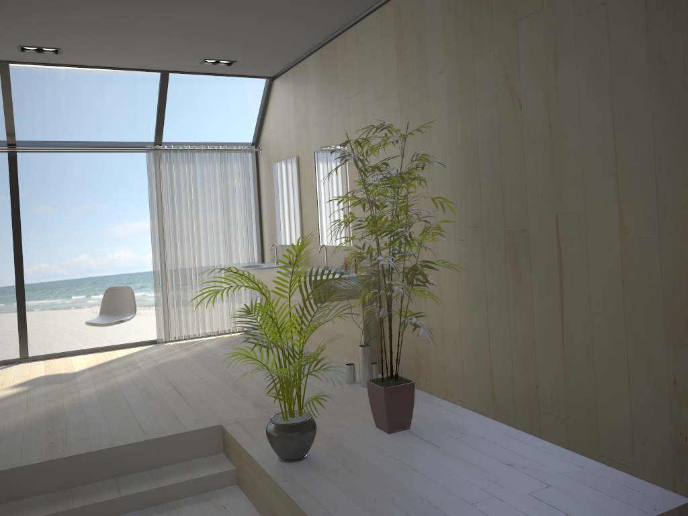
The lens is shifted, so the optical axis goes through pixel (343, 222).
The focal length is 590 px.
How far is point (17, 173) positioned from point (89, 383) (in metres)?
2.31

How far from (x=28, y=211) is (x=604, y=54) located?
601 inches

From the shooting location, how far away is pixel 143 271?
1596 cm

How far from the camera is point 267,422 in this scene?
3.61 metres

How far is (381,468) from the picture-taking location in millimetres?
2843

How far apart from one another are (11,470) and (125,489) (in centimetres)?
59

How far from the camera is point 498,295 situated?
10.9 ft

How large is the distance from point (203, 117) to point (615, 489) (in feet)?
50.3

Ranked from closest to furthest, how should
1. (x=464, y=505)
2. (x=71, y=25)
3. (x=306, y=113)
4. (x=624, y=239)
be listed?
1. (x=464, y=505)
2. (x=624, y=239)
3. (x=71, y=25)
4. (x=306, y=113)

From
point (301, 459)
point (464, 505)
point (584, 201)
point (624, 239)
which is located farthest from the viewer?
point (301, 459)

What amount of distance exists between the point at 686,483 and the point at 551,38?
2.04 meters

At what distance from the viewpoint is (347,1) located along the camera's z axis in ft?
13.9

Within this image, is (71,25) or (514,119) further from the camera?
(71,25)

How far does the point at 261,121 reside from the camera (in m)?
6.63

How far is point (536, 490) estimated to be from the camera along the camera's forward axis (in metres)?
2.53

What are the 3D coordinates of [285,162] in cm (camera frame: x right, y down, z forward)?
(-59, -60, 605)

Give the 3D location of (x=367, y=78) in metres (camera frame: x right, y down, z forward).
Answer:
(0.18, -1.09, 4.53)

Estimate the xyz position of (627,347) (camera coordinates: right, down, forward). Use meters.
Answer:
(1.24, 0.55, 2.61)

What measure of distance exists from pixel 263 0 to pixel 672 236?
302 cm

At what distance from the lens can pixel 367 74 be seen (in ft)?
14.8

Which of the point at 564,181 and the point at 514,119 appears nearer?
the point at 564,181

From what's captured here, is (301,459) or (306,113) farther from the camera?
(306,113)

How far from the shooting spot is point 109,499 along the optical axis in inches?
121
